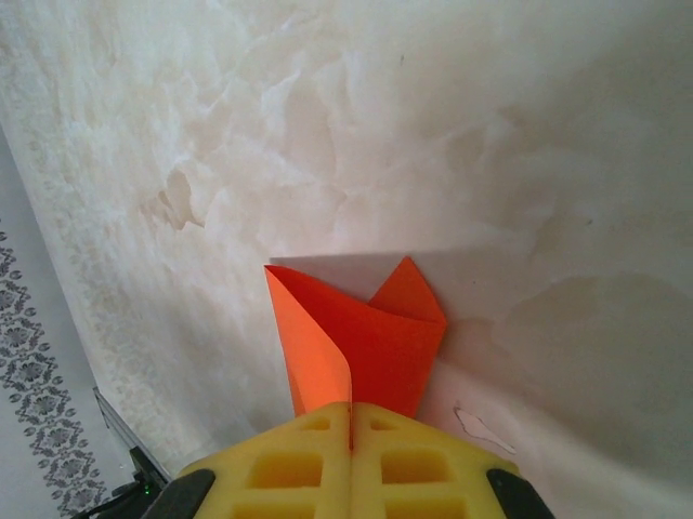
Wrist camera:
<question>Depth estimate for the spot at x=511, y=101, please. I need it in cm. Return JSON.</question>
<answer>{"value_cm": 7.5}</answer>
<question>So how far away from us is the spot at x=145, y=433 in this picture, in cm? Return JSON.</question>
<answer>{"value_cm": 46.6}</answer>
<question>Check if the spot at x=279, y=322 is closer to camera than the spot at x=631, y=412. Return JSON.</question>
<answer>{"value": false}</answer>
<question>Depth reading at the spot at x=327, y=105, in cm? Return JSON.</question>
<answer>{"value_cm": 10.8}</answer>
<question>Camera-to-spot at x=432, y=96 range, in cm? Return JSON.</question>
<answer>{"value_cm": 8.6}</answer>
